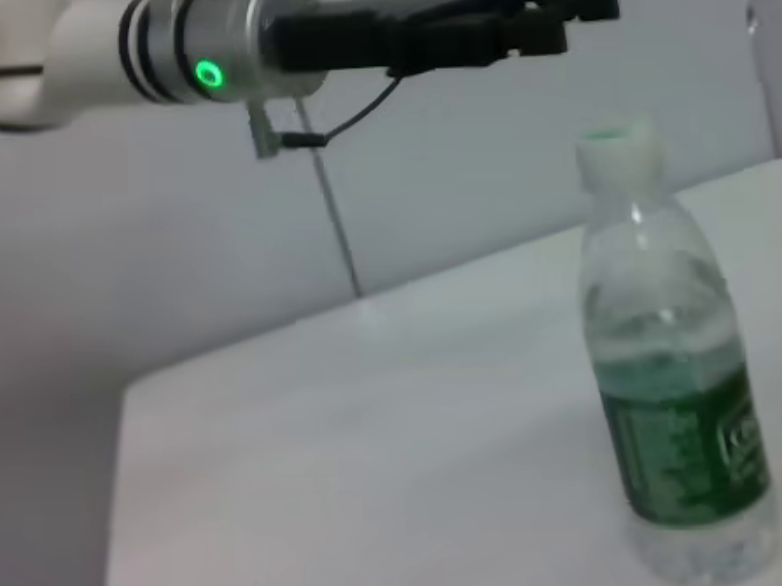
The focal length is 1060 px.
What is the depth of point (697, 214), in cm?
87.4
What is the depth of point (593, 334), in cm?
40.9
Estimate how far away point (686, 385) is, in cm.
39.4
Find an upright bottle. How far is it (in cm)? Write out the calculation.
Pixel: (672, 399)
Edges: (595, 374), (741, 338)
Size in pixels = sqrt((741 - 595)^2 + (374 - 338)^2) = 150 px
Actual size ≈ 5.7 cm
Distance = focal length * actual size / size in pixels = 1060 * 5.7 / 150 = 40.3 cm
